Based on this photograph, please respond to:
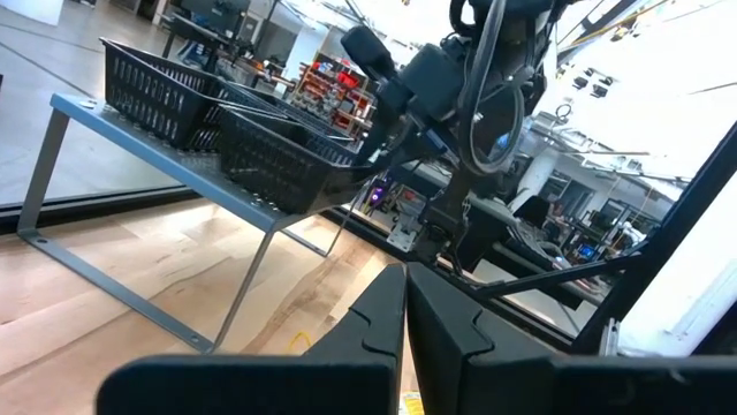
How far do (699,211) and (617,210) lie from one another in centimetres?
338.5

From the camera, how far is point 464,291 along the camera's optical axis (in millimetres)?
745

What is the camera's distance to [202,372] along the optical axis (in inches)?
1.37

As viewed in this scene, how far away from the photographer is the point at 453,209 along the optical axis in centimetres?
72.8

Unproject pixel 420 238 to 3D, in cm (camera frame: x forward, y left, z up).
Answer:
(77.3, -10.2, -5.5)

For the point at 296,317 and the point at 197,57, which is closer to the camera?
the point at 296,317

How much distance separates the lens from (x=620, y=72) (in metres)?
3.269

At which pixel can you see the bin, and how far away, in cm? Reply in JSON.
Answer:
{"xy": [288, 156], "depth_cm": 28.1}

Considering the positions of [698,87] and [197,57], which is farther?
[197,57]

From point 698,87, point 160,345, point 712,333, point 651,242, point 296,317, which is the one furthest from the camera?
point 712,333

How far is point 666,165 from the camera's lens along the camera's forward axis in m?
3.343

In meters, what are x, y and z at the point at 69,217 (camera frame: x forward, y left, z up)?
(0.384, 0.314, -0.006)

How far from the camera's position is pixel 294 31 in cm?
387.6

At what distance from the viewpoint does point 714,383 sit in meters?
0.035

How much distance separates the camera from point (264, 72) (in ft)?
13.171

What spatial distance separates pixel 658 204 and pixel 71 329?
4.287 meters

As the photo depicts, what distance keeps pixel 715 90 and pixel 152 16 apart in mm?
5564

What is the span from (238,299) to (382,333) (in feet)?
0.886
